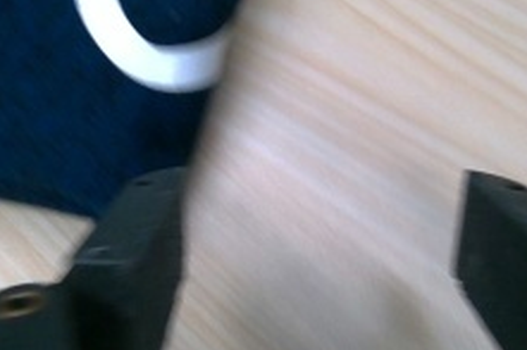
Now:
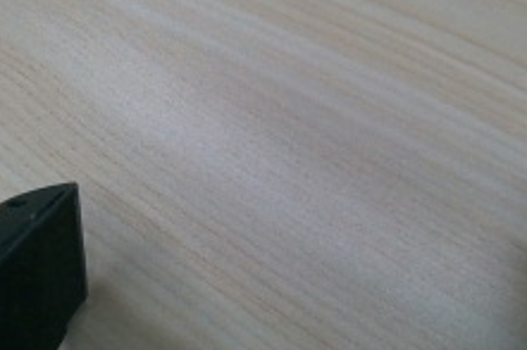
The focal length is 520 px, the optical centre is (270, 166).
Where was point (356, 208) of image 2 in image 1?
[392, 328]
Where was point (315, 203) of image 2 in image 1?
[356, 320]
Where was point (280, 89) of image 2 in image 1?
[331, 206]
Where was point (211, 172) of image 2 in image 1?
[265, 281]
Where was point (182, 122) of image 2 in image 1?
[242, 231]
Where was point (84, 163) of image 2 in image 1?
hidden
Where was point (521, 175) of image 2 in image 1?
out of view
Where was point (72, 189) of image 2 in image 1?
on the gripper
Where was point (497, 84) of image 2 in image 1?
out of view
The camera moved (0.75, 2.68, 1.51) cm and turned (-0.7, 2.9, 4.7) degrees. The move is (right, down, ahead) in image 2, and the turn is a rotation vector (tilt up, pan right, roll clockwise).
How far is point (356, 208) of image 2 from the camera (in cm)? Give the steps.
In image 1: (392, 328)
Lens distortion: small
Corrected for the turn = (392, 328) rotated by (0.7, -2.9, -4.7) degrees = (377, 310)
Parallax in y = 310 - 208 = 102 px
Pixels from centre = 310 - 166 = 144 px
Depth = (focal length * move down - pixels from centre * move ahead) / parallax = (520 * 2.68 - 144 * 1.51) / 102 = (1393.6 - 217.44) / 102 = 1176.16 / 102 = 11.5 cm
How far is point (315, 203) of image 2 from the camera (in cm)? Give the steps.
In image 1: (356, 320)
Lens distortion: small
Corrected for the turn = (356, 320) rotated by (0.7, -2.9, -4.7) degrees = (341, 306)
Parallax in y = 306 - 203 = 103 px
Pixels from centre = 306 - 166 = 140 px
Depth = (focal length * move down - pixels from centre * move ahead) / parallax = (520 * 2.68 - 140 * 1.51) / 103 = (1393.6 - 211.4) / 103 = 1182.2 / 103 = 11.5 cm
